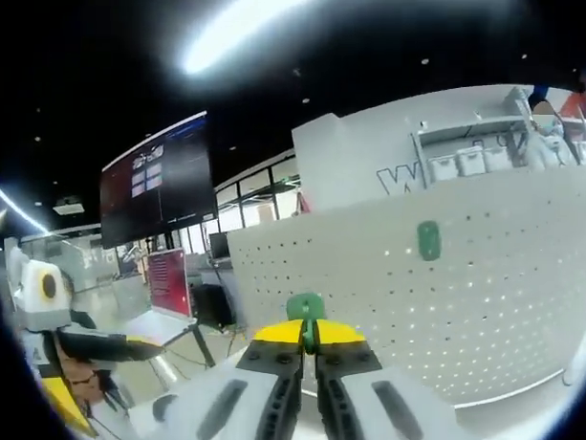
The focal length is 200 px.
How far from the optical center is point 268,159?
13.597 feet

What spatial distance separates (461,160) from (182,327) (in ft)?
7.70

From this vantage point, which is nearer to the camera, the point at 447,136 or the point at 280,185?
the point at 447,136

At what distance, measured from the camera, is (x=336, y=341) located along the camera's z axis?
0.08 m

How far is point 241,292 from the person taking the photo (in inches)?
15.17

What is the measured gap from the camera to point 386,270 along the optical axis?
0.719 ft

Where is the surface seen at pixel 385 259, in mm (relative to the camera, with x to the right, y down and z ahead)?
(110, 47, 219)

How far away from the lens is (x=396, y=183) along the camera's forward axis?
2395 millimetres

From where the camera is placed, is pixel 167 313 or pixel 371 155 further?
pixel 371 155

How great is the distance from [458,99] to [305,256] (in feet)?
10.11

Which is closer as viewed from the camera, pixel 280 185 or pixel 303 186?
pixel 303 186

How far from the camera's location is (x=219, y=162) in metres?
3.78

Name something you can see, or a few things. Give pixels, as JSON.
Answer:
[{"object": "green hook", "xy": [305, 307]}]

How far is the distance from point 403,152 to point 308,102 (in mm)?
1441

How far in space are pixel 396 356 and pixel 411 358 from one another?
24mm

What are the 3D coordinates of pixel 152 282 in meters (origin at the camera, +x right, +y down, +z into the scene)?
(-0.609, 0.261, 0.685)

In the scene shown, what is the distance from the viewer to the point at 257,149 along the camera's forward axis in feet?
11.86

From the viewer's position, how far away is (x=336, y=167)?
8.992 feet
